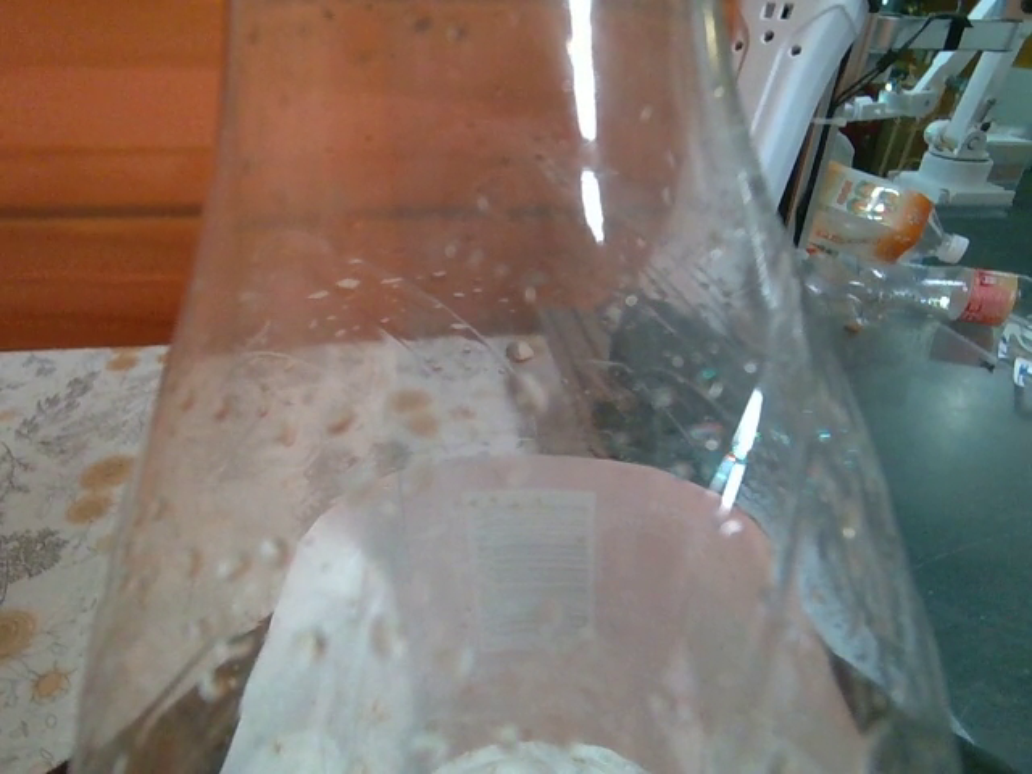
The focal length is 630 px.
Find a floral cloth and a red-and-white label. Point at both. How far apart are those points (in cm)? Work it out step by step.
Floral cloth: at (73, 407), depth ≈ 54.4 cm
Red-and-white label: at (994, 289), depth ≈ 73.6 cm
Difference across the image ≈ 96.0 cm
Depth difference = 73.6 - 54.4 = 19.2 cm
Distance = sqrt(difference across the image^2 + depth difference^2) = sqrt(96.0^2 + 19.2^2) = 97.9 cm
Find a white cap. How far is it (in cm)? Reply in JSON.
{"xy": [955, 245], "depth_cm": 75.2}
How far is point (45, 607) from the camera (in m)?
0.370
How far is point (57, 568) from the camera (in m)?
0.395
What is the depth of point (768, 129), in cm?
35.8
